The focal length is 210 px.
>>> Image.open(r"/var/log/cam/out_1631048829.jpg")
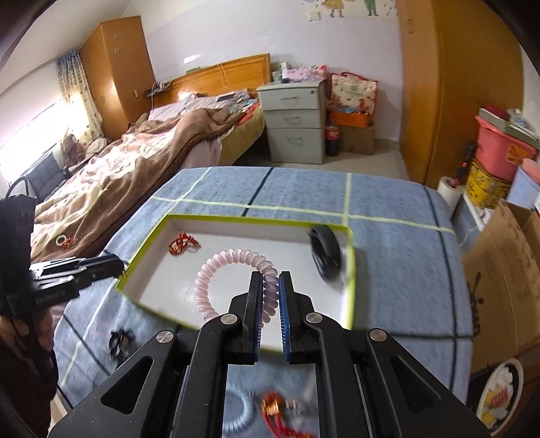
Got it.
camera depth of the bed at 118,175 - 0.761 m
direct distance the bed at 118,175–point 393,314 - 1.068 m
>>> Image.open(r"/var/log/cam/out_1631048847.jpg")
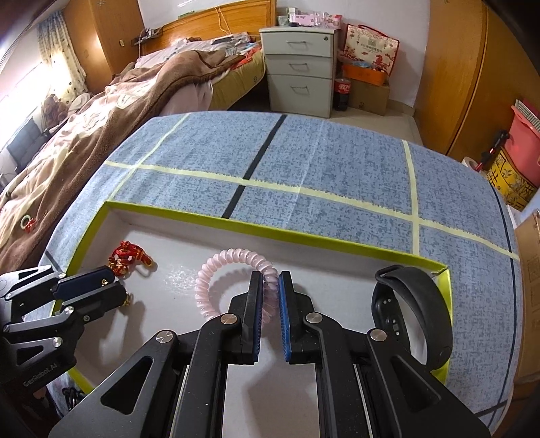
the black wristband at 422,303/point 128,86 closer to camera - the black wristband at 422,303
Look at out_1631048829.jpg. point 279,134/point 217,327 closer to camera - point 217,327
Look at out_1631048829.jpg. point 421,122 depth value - 0.787 m
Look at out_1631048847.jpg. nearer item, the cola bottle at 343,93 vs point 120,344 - point 120,344
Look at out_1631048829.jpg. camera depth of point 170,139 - 0.974 m
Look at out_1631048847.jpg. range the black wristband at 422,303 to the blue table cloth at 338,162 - 0.149 m
